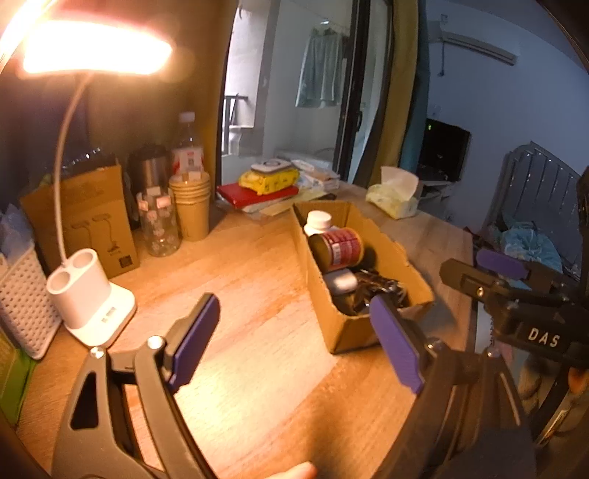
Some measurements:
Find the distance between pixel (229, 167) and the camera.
around 2181 millimeters
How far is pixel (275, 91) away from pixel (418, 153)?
around 1770 millimeters
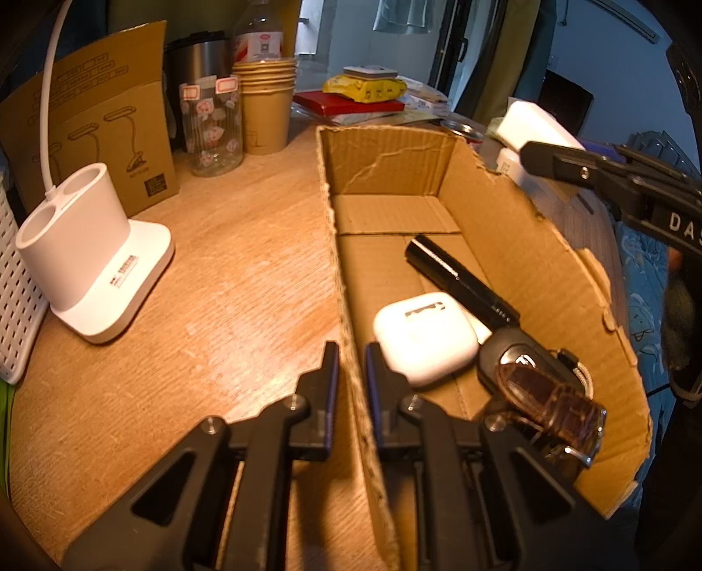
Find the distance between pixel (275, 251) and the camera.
around 181 millimeters
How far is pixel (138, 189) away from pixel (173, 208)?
around 44 millimeters
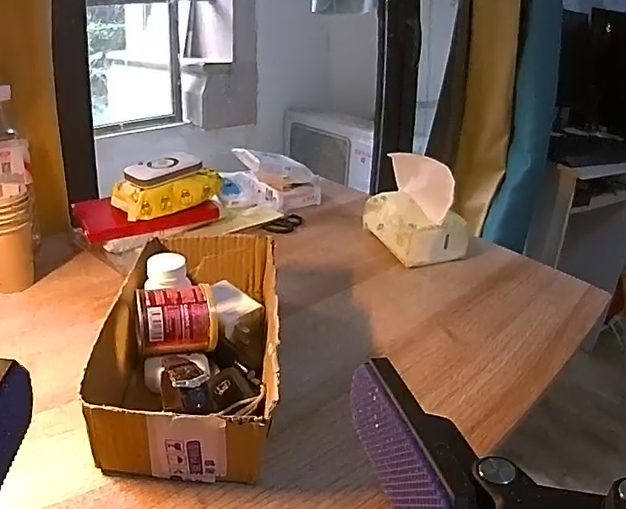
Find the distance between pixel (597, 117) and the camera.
around 1633 millimeters
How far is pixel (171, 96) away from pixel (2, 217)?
around 2196 millimeters
